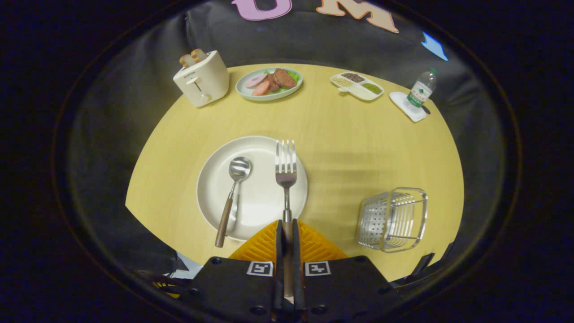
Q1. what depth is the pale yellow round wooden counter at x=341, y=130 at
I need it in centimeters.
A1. I'd estimate 31.3 cm.

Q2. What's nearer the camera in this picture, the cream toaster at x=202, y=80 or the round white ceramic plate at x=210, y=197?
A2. Pretty sure it's the round white ceramic plate.

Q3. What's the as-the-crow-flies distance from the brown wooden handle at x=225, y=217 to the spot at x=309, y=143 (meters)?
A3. I'd say 0.227 m.

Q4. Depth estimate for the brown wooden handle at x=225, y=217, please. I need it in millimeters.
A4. Roughly 213 mm.

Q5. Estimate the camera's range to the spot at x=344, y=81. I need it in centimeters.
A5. Close to 37.9 cm.

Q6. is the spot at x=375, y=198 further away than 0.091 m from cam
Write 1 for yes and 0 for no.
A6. 1

